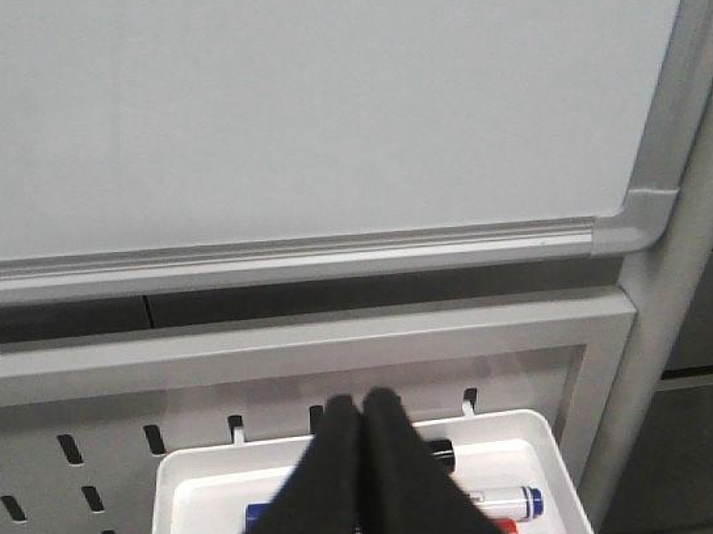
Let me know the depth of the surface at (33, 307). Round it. about 26cm
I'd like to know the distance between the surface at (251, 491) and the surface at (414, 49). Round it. about 22cm
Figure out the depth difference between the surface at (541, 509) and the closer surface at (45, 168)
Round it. about 9cm
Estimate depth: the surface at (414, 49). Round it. about 21cm
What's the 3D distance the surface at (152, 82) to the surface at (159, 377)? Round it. about 14cm
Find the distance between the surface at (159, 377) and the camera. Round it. about 29cm
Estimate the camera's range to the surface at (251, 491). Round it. about 32cm
